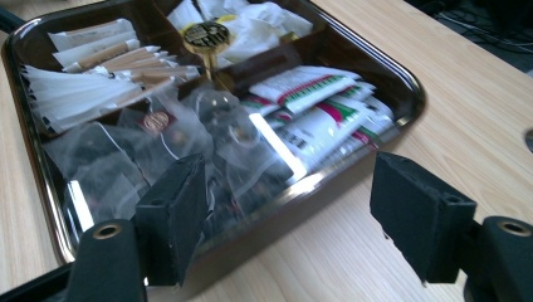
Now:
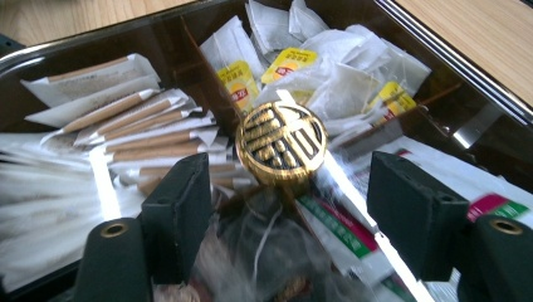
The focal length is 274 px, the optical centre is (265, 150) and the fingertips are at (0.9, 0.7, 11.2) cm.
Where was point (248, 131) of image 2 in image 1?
[189, 33]
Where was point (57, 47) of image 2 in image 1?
[70, 12]
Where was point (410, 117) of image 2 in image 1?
[297, 47]
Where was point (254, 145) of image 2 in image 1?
[192, 39]
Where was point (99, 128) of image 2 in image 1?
[100, 64]
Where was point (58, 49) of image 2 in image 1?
[71, 13]
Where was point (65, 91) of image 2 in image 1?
[75, 43]
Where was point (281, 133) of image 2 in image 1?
[206, 34]
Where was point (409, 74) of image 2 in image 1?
[300, 27]
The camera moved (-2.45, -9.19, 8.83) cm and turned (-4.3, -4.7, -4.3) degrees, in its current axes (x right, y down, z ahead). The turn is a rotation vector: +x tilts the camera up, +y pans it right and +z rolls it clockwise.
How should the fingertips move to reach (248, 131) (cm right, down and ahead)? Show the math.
Match in image 1: (189, 33)
Lens distortion: small
With the camera's turn undone = (189, 33) rotated by (4.3, 4.7, 4.3) degrees = (220, 6)
Parallax in y = 6 - 131 = -125 px
Pixels from centre = 6 - 150 = -144 px
Depth = (focal length × move down - pixels from centre × move ahead) / parallax = (274 × (-9.19) - (-144) × 8.83) / (-125) = (-2518.06 - (-1271.52)) / (-125) = -1246.54 / (-125) = 10.0 cm
Right of the camera = (x - centre x) × depth / focal length = (248 - 265) × 10.0 / 274 = -0.6 cm
Down from the camera = (y - centre y) × depth / focal length = (131 - 150) × 10.0 / 274 = -0.7 cm
Offset = (right, down, depth) - fingertips = (-0.6, -0.7, 10.0) - (0.9, 0.7, 11.2) = (-1.5, -1.4, -1.2) cm
Would the fingertips close on that exact spot? maybe
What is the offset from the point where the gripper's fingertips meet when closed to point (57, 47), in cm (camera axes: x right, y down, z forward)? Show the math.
Match in image 1: (70, 12)
Lens distortion: small
With the camera's turn undone = (70, 12) rotated by (4.3, 4.7, 4.3) degrees = (106, -20)
Parallax in y = -20 - 47 = -67 px
Pixels from centre = -20 - 150 = -170 px
Depth = (focal length × move down - pixels from centre × move ahead) / parallax = (274 × (-9.19) - (-170) × 8.83) / (-67) = (-2518.06 - (-1501.1)) / (-67) = -1016.96 / (-67) = 15.2 cm
Right of the camera ≈ -11.7 cm
Down from the camera ≈ -5.8 cm
Offset = (right, down, depth) - fingertips = (-11.7, -5.8, 15.2) - (0.9, 0.7, 11.2) = (-12.6, -6.5, 4.0) cm
Would the fingertips close on that exact spot? no
